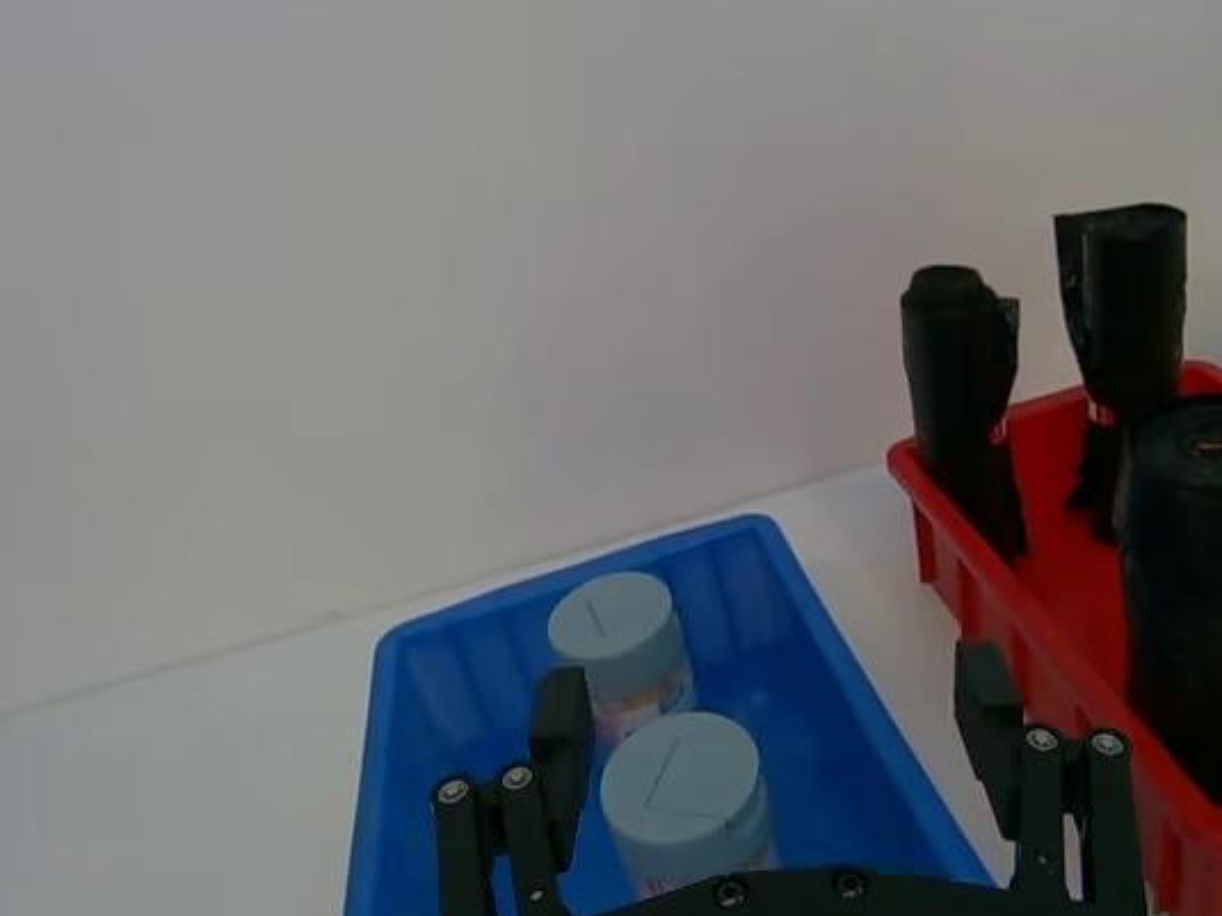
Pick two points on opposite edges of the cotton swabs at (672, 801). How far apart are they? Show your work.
Real size ≈ 4.7 cm
Edge pixels: (607, 819), (764, 777)
Apparent size = sqrt((764 - 607)^2 + (819 - 777)^2) = 163 px
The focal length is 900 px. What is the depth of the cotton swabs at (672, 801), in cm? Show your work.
Depth = focal length * real size / apparent size = 900 * 4.7 / 163 = 26.0 cm
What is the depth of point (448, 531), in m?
0.502
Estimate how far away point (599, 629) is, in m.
0.336
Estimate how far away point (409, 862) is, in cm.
29.8
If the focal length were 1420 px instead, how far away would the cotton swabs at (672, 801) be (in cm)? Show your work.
Depth = focal length * real size / apparent size = 1420 * 4.7 / 163 = 40.9 cm
